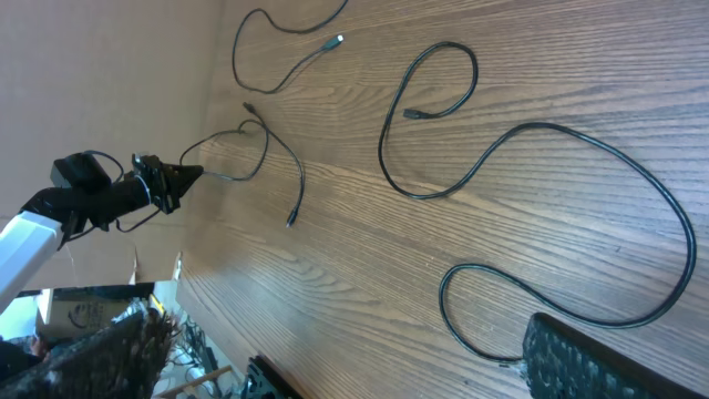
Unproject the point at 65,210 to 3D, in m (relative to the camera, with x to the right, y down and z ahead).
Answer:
(-0.419, 0.018, 0.521)

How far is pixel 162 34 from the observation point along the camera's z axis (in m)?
0.804

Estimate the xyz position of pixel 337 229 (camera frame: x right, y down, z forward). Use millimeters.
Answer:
(-21, 48, 539)

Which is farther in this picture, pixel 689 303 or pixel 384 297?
pixel 384 297

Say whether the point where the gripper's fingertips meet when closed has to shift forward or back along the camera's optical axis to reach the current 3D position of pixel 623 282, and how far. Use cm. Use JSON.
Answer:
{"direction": "forward", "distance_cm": 20.5}

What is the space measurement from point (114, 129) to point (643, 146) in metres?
0.903

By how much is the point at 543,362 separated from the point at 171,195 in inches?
26.94

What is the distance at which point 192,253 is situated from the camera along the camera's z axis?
88.9cm

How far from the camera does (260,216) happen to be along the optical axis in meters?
0.687

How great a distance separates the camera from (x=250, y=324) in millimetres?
681

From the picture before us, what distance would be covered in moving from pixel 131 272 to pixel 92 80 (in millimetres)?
440

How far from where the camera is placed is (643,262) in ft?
0.957

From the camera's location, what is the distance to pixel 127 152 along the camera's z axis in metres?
0.801

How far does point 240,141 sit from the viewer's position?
30.04 inches

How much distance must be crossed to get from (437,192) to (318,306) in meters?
0.264

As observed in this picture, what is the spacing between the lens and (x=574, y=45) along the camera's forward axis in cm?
33.9

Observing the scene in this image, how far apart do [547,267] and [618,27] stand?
0.225m

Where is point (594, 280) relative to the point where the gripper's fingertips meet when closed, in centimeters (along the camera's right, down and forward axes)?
(21.4, 3.8, 21.9)

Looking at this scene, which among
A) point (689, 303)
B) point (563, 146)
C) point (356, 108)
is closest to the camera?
point (689, 303)

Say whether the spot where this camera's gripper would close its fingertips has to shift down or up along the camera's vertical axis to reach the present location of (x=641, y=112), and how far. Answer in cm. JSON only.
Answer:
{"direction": "up", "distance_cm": 10.7}

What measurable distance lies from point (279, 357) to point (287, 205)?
10.22 inches

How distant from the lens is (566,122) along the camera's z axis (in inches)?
13.35

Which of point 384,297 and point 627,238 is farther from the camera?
point 384,297

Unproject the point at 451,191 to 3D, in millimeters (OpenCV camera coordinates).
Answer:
(115, -8, 412)

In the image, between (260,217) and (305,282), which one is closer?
(305,282)

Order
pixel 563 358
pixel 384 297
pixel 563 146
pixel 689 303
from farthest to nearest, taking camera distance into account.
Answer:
1. pixel 384 297
2. pixel 563 146
3. pixel 689 303
4. pixel 563 358

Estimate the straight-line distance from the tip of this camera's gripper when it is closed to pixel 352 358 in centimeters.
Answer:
44.5
